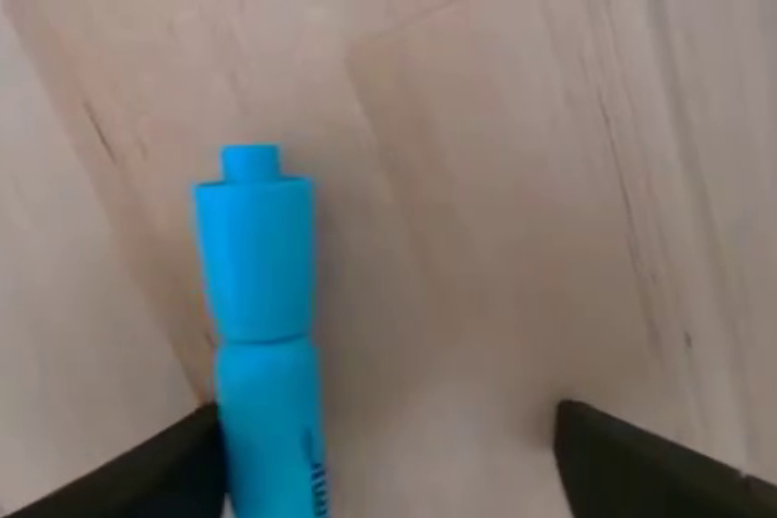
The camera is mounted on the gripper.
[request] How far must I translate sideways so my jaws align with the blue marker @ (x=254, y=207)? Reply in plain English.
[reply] The off-center distance of the blue marker @ (x=254, y=207) from the gripper centerline is 0.9 in left.
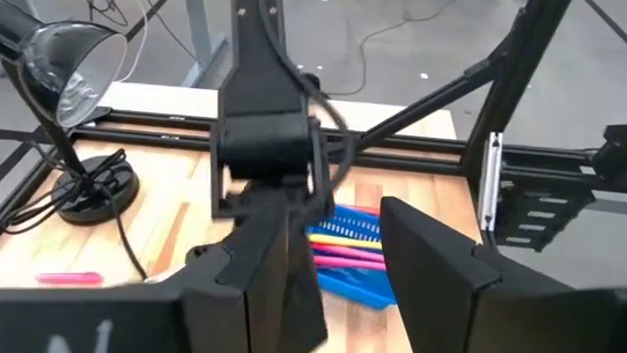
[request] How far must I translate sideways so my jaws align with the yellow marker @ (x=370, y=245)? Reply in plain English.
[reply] The off-center distance of the yellow marker @ (x=370, y=245) from the gripper centerline is 3.3 in right.
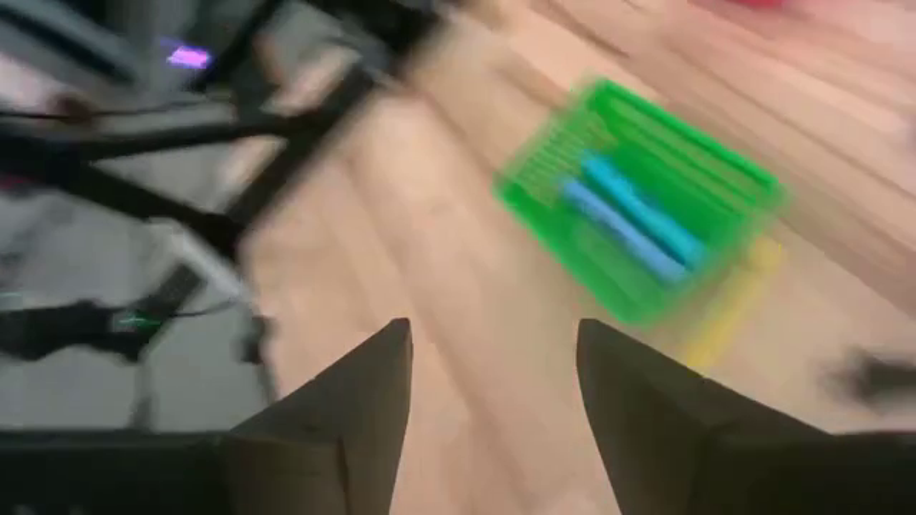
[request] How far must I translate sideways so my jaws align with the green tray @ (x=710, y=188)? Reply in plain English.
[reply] The off-center distance of the green tray @ (x=710, y=188) from the gripper centerline is 6.2 in right.
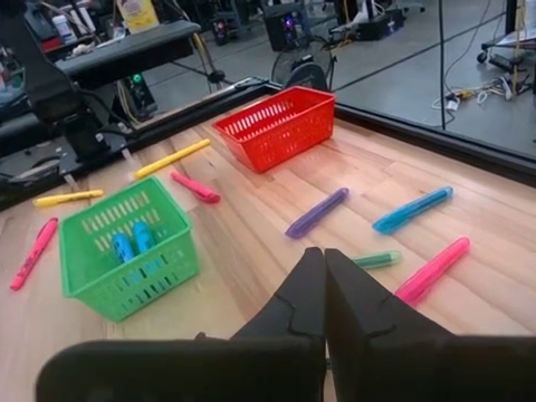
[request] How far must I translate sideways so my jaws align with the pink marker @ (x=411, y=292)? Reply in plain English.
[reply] The off-center distance of the pink marker @ (x=411, y=292) from the gripper centerline is 3.1 in right.
